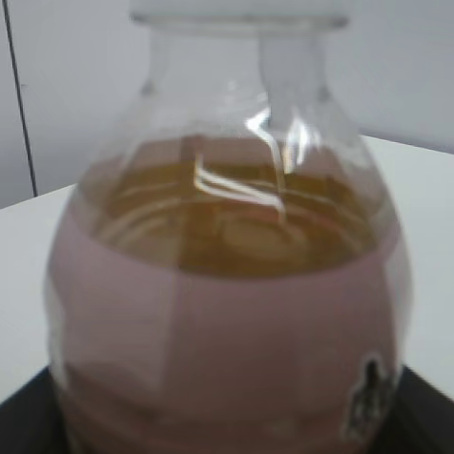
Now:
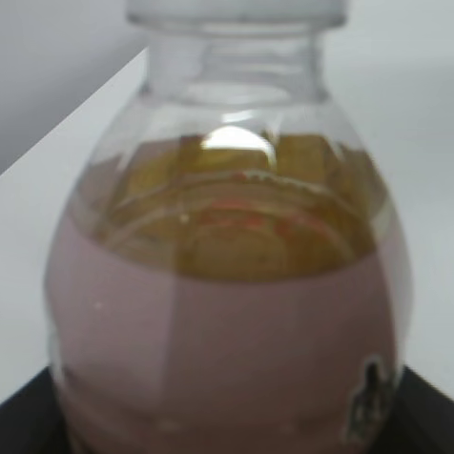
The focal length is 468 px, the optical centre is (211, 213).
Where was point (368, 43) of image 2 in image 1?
[434, 202]
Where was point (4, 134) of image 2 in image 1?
[67, 158]
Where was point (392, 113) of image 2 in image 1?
[450, 270]
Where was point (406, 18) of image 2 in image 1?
out of view
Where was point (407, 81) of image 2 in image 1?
out of view
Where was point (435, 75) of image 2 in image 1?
out of view
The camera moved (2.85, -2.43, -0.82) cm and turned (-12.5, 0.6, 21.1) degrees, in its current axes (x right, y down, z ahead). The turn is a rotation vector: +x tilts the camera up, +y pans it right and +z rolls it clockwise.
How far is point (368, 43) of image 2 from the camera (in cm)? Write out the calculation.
Same point in image 1: (434, 202)
Lens distortion: small
Corrected for the turn = (434, 202) rotated by (12.5, -0.6, -21.1) degrees = (400, 17)
Disparity in x = 400 − 368 = 32 px
Pixels from centre = 400 − 211 = 189 px
Depth = (focal length × move right − pixels from centre × move ahead) / disparity = (468 × 2.85 − 189 × (-0.82)) / 32 = (1333.8 − (-154.98)) / 32 = 1488.78 / 32 = 46.5 cm
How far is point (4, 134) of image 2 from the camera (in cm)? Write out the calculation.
Same point in image 1: (67, 158)
Lens distortion: small
Corrected for the turn = (67, 158) rotated by (12.5, -0.6, -21.1) degrees = (26, 112)
Disparity in x = 26 − 4 = 22 px
Pixels from centre = 26 − 211 = -185 px
Depth = (focal length × move right − pixels from centre × move ahead) / disparity = (468 × 2.85 − (-185) × (-0.82)) / 22 = (1333.8 − 151.7) / 22 = 1182.1 / 22 = 53.7 cm
